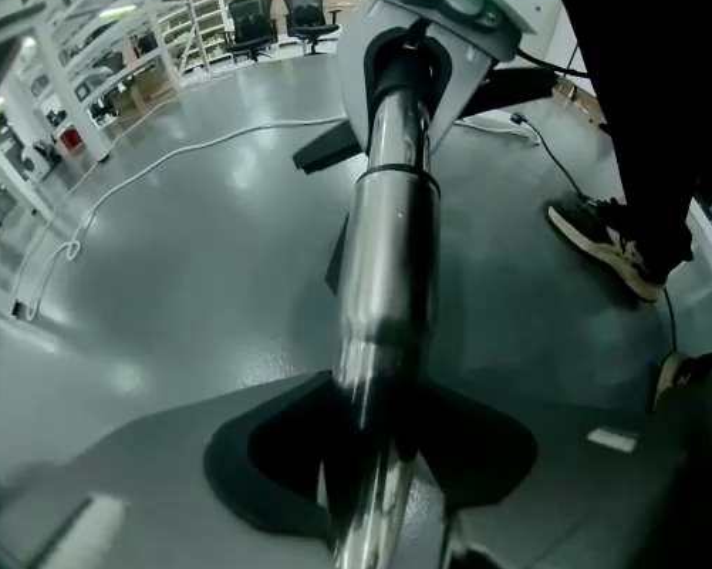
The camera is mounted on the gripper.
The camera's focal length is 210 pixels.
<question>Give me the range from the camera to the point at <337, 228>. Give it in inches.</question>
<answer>Looks like 12 in.</answer>
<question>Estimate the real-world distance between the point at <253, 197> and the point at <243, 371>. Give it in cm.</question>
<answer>My estimate is 28 cm.</answer>
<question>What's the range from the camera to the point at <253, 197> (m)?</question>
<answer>Roughly 0.33 m.</answer>
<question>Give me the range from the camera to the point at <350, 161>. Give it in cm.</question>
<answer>Looks like 36 cm.</answer>
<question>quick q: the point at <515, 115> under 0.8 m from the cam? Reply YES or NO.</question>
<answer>YES</answer>
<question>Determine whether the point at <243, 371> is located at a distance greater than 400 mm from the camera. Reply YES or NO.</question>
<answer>NO</answer>
